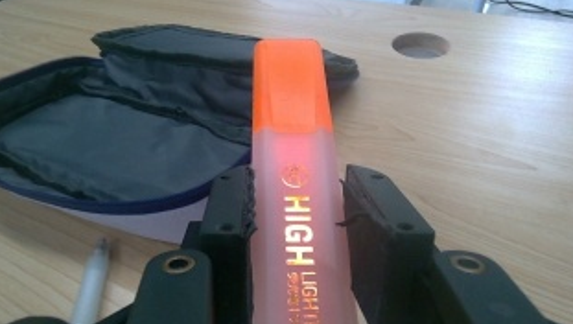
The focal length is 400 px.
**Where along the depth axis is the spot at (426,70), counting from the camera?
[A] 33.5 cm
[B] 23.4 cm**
[A] 33.5 cm

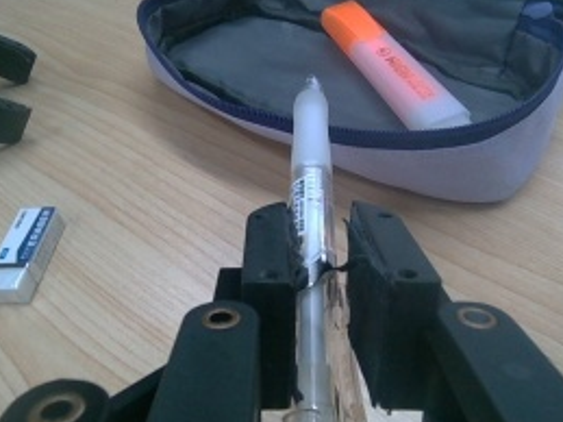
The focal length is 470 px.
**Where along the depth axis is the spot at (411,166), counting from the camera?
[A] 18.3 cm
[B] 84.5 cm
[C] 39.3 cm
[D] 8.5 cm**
[A] 18.3 cm

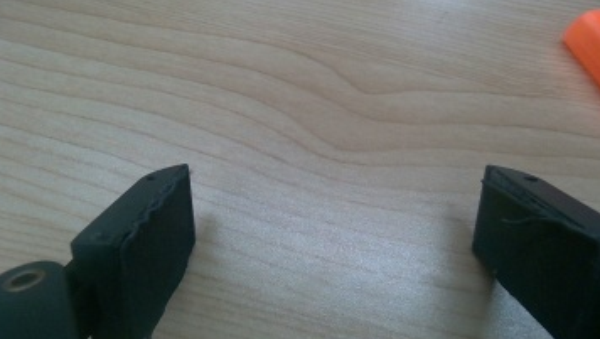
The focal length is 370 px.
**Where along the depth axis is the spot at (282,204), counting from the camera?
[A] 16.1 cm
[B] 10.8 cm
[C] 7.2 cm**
[B] 10.8 cm

